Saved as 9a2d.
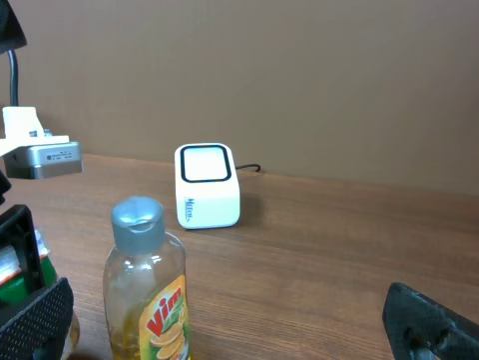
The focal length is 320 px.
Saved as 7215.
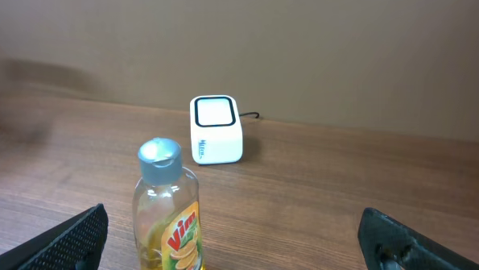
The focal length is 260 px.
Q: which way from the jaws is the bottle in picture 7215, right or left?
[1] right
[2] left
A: 2
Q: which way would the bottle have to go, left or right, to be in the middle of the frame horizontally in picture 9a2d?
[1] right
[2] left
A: 1
